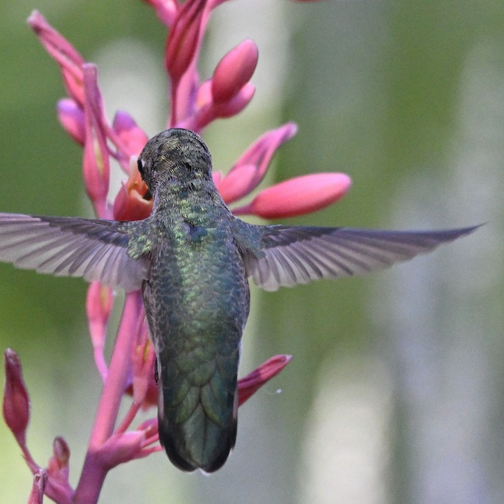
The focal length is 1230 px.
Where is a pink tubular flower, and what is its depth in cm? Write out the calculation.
Location: (95, 144)
Edge pixels: (88, 63), (100, 215)
Size in the image = √((100 - 88)² + (215 - 63)²) = 152 px
True size ≈ 2.9 cm
Distance = focal length · true size / size in the image = 1230 · 2.9 / 152 = 23.5 cm
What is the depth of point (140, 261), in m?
0.235
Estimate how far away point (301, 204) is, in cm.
24.9
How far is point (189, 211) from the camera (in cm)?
24.1
